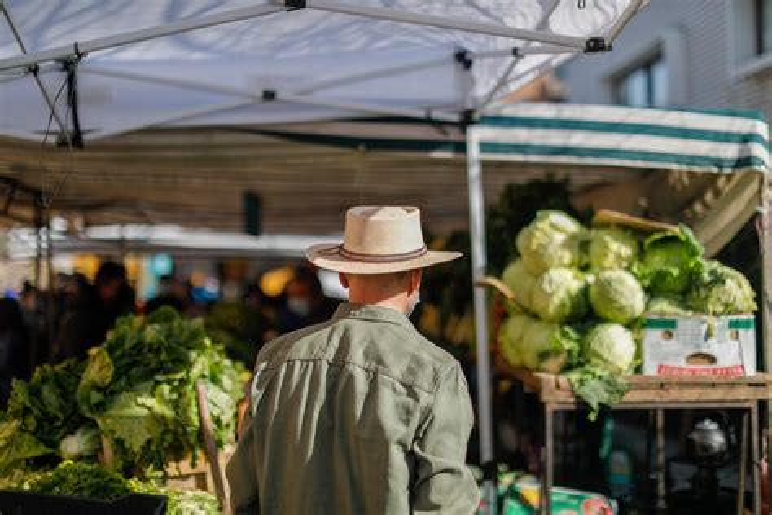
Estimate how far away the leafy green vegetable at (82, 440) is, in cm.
478.5
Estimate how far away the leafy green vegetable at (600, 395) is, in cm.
459.4
